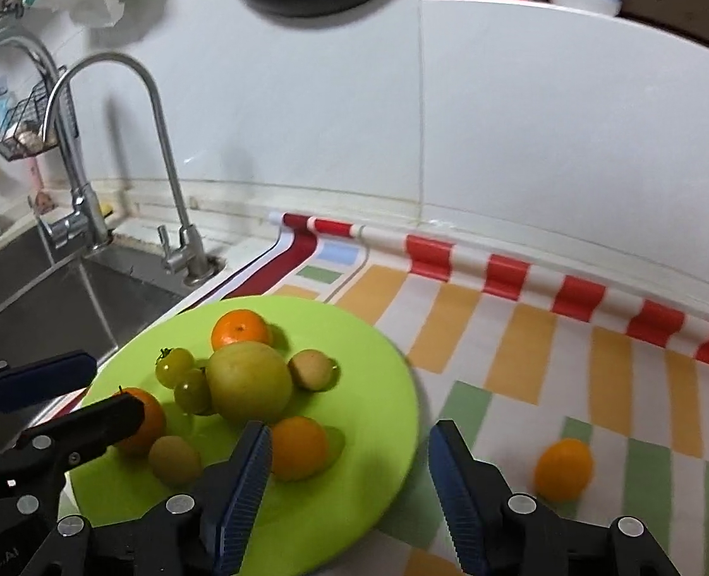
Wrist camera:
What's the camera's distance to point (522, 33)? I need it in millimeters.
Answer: Roughly 224 mm.
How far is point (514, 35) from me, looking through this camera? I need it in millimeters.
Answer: Roughly 227 mm.
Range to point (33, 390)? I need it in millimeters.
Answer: Roughly 120 mm.
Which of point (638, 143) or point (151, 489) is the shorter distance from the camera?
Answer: Point (151, 489).
